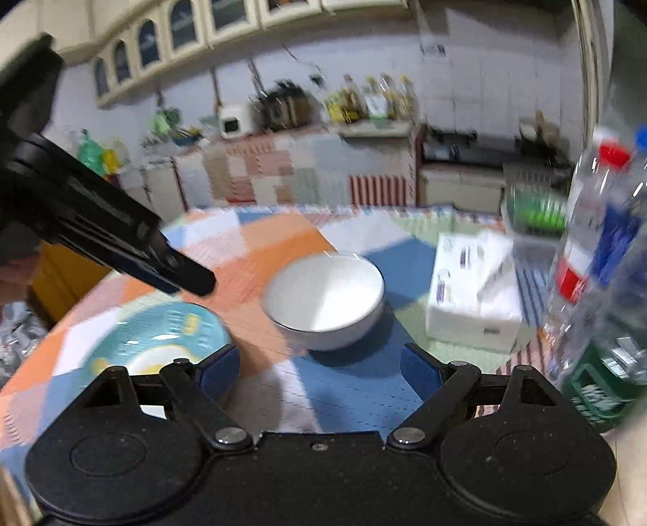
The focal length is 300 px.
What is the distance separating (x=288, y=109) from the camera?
1.394 meters

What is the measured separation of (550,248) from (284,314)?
34.9cm

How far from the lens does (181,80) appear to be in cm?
163.8

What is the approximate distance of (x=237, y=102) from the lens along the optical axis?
1.643 metres

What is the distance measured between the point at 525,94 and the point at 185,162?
1.926 m

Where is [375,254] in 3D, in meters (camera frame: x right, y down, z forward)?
(0.081, -0.038, 0.431)

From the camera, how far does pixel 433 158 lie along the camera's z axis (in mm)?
1153

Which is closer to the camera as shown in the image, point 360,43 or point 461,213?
point 461,213

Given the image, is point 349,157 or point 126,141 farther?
point 126,141

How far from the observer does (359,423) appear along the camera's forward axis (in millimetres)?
231

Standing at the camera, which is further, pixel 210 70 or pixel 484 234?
pixel 210 70

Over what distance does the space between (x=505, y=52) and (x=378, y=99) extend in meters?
0.760

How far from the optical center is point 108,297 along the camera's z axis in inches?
17.87

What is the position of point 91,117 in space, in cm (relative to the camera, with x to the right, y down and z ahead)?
(-187.6, -134.4, 168.1)

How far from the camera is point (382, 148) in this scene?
1148 millimetres

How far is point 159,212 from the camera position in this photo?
6.135ft

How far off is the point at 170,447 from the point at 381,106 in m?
1.620

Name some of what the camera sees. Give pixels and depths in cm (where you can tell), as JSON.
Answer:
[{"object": "cabinets", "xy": [201, 28]}, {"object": "white bowl", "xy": [325, 299], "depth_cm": 33.6}]
